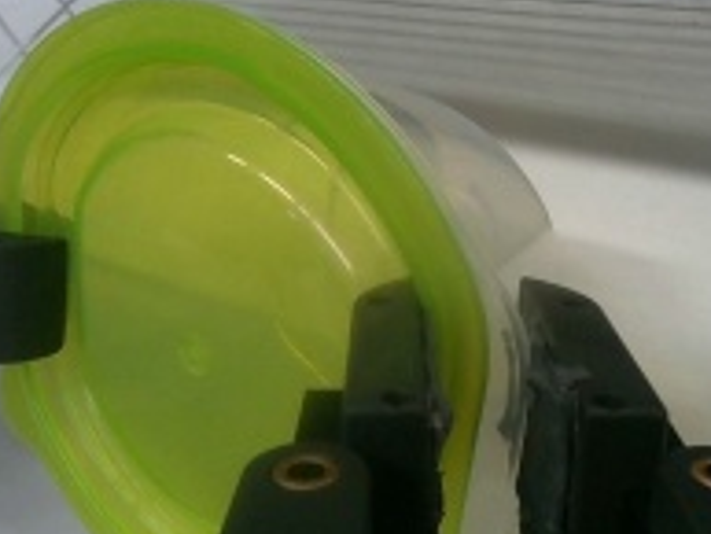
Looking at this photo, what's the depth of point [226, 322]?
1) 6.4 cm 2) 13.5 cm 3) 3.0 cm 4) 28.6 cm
2
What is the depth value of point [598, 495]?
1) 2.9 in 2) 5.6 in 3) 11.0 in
1
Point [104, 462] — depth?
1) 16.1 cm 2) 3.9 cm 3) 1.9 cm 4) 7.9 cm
1
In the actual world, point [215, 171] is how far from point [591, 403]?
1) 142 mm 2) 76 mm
2
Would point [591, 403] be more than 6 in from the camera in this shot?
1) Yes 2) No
2
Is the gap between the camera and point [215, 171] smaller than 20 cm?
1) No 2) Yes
2
